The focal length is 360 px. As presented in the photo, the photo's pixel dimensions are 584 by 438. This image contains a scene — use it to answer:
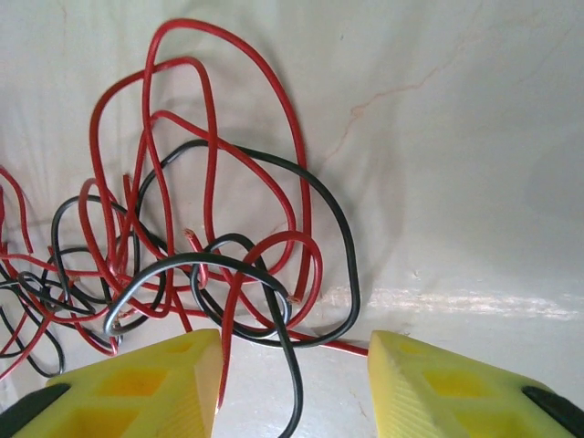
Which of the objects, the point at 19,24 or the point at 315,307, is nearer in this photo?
the point at 315,307

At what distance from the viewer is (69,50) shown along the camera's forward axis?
187 millimetres

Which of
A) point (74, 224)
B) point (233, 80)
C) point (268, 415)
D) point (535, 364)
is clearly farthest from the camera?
point (74, 224)

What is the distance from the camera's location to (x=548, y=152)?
0.098 meters

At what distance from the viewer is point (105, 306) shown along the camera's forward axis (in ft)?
0.804

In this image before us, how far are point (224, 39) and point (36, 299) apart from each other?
262mm

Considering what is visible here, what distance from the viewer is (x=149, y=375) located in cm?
7.2

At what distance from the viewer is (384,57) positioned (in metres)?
0.112

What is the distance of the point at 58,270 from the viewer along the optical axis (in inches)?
9.50

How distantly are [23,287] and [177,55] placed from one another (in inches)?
9.64

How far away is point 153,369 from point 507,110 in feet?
0.364

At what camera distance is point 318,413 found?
173mm

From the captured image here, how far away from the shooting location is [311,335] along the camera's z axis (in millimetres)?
161

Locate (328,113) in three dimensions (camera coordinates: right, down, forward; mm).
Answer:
(14, -37, 126)

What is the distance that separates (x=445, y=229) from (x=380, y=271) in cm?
2.9

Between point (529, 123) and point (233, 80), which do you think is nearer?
point (529, 123)

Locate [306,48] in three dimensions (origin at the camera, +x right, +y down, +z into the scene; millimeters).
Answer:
(6, -59, 123)
